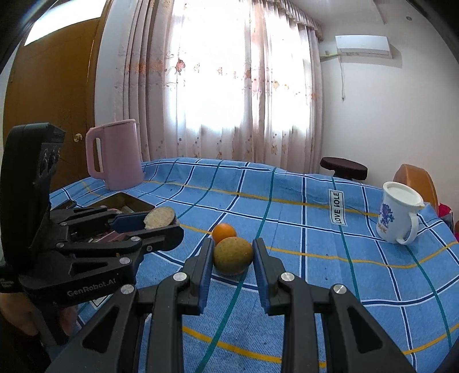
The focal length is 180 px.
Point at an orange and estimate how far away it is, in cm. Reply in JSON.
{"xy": [223, 231], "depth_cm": 25.0}
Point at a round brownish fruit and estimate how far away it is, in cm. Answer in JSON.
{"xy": [233, 254], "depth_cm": 10.6}
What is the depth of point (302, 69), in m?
1.56
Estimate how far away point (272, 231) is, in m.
0.29
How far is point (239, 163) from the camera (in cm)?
47.5
